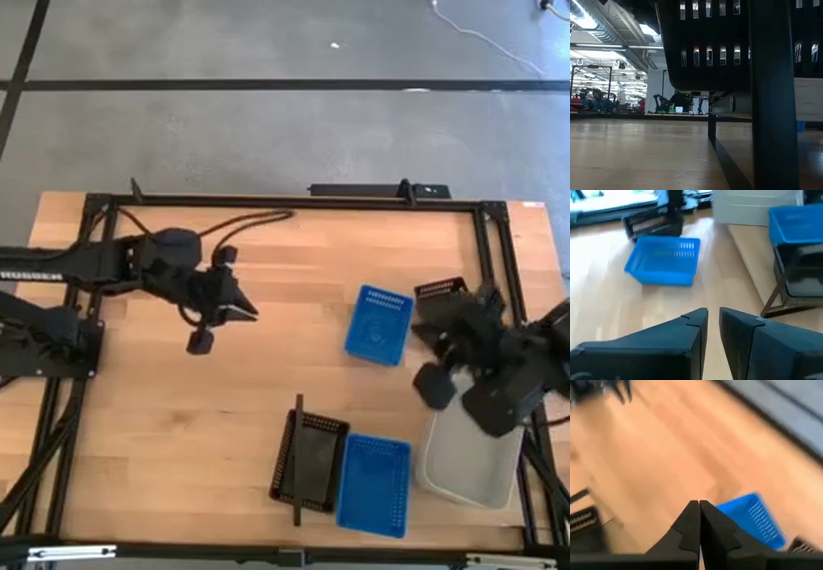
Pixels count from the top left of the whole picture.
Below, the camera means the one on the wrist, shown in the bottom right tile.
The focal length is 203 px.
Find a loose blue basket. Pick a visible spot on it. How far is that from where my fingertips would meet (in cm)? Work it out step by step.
Where the fingertips would meet: pixel (702, 511), depth ≈ 10.9 cm
Loose blue basket: pixel (752, 519), depth ≈ 44.2 cm
Forward = object depth − fingertip depth = 44.2 − 10.9 = 33.3 cm
Right of the fingertips ≈ 14.1 cm
Down from the fingertips ≈ 7.6 cm
Straight-line distance = √(forward² + right² + down²) = √(33.3² + 14.1² + 7.6²) = 37.0 cm
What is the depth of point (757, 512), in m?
0.430
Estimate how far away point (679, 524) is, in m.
0.077
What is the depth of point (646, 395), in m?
0.643
